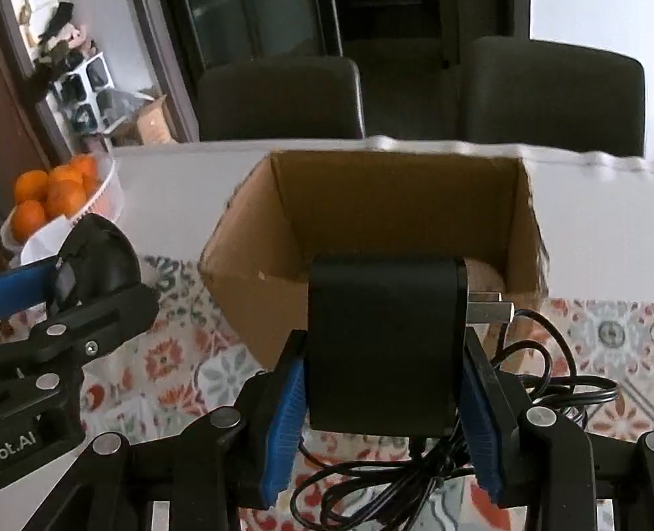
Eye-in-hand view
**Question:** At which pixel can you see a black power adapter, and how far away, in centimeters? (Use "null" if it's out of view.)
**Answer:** column 386, row 342, 10.3 centimeters

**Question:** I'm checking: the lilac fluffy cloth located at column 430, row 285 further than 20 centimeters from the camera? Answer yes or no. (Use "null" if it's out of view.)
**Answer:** null

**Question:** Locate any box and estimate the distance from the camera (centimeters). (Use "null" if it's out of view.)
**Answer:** column 376, row 210, 38.5 centimeters

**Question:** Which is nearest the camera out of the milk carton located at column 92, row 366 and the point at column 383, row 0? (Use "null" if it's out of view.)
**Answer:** null

